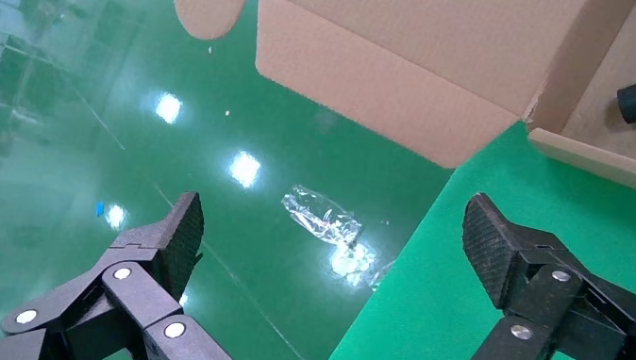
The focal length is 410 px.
Between pixel [496, 156] and pixel [120, 272], the more distant from the lens is pixel [496, 156].
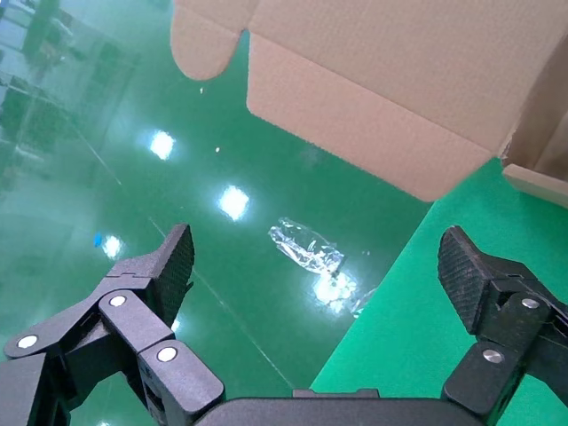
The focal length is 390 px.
Between pixel [480, 97] and pixel [477, 272], the more distant from the lens is pixel [480, 97].
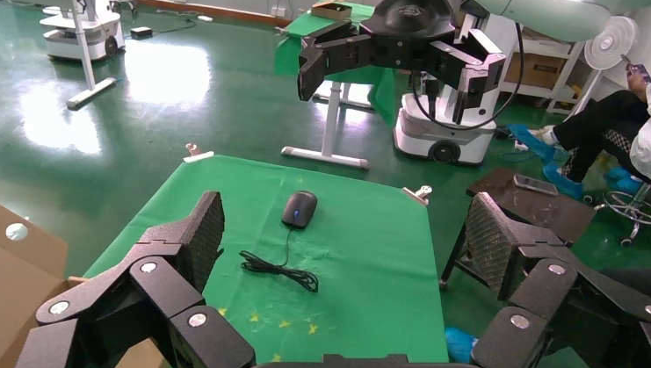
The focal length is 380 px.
Between pixel [198, 18] and pixel [414, 328], the more distant from the lens is pixel [198, 18].
